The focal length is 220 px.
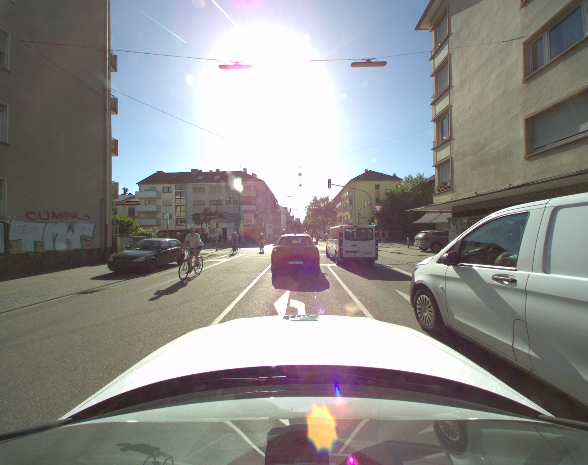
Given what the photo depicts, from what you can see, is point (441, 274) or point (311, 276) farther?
point (311, 276)

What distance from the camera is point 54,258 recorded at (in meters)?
9.81

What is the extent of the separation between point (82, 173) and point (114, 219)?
396 centimetres

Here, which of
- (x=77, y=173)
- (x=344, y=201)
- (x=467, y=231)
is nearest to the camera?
(x=467, y=231)

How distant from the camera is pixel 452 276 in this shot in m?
2.86

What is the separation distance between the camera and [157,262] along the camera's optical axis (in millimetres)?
9922

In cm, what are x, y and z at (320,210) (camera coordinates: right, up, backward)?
(531, 471, -5163)

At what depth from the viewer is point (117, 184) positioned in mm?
14312

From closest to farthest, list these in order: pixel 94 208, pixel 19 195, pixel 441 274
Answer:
pixel 441 274 < pixel 19 195 < pixel 94 208

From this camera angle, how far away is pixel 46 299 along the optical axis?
5682 mm

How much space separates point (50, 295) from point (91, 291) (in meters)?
0.83

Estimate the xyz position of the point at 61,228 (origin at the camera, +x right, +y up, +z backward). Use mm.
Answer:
(-10846, 108, -10085)

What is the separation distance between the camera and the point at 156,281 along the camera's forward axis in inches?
293

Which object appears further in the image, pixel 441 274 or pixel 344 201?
pixel 344 201

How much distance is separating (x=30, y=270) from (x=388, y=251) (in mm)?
19975

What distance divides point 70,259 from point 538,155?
19.7m

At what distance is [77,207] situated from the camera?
10.8 meters

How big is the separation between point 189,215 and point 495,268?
4965 centimetres

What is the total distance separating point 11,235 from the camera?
8.32 metres

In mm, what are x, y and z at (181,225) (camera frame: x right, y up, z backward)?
(-24273, 1237, -45627)

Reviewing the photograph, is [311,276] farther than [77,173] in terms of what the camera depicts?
No

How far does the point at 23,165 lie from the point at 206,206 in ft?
123

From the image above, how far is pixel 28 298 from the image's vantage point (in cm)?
564
